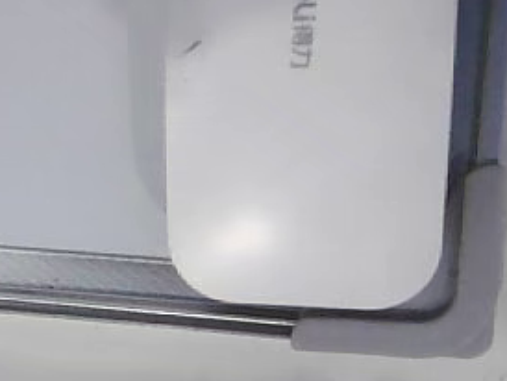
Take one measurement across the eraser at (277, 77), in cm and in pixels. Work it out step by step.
True span ≈ 6.0 cm
Edges: (165, 76), (452, 79)
Apparent span = sqrt((452 - 165)^2 + (79 - 76)^2) = 287 px
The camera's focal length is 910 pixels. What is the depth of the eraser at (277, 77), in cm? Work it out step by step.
Distance from the camera = focal length * true span / apparent span = 910 * 6.0 / 287 = 19.0 cm
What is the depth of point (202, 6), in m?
0.20
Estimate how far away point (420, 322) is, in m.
0.22
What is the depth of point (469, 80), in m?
0.21
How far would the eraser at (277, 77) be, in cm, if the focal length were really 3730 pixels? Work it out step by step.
Distance from the camera = focal length * true span / apparent span = 3730 * 6.0 / 287 = 78.0 cm
